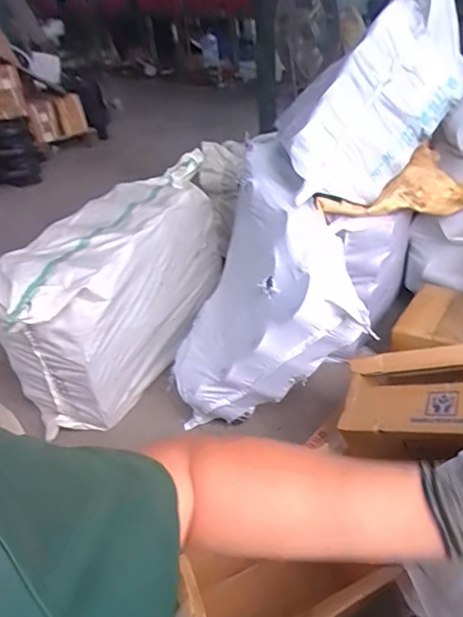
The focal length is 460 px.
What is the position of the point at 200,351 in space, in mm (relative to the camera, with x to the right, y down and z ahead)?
(-78, 118, 1208)

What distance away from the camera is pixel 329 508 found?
33.3cm

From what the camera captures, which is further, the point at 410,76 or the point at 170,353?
the point at 170,353

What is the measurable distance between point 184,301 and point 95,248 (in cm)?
37.8

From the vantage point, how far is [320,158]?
1.212 meters

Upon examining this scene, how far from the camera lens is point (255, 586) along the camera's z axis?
831mm

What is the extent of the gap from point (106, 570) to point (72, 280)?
95.2 centimetres

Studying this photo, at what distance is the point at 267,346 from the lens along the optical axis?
1003 millimetres

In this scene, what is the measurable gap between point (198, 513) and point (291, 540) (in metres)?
0.077

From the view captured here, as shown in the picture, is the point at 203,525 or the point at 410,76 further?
the point at 410,76

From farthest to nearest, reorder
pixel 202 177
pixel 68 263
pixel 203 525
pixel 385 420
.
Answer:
pixel 202 177
pixel 68 263
pixel 385 420
pixel 203 525

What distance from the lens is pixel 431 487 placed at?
30.1cm

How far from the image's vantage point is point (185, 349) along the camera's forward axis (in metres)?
1.304

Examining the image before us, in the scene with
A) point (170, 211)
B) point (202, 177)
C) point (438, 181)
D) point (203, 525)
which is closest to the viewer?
point (203, 525)

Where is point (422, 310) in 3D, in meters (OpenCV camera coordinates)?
(0.563, 0.009, 1.303)

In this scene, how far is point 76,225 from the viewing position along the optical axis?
135.3cm

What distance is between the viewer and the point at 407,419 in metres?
0.817

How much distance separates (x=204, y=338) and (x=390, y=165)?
0.671m

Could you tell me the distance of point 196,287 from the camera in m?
1.600

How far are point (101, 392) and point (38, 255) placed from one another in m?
0.376

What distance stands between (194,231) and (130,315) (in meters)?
0.428

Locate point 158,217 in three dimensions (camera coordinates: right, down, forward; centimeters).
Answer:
(-19.3, -24.0, 135.1)
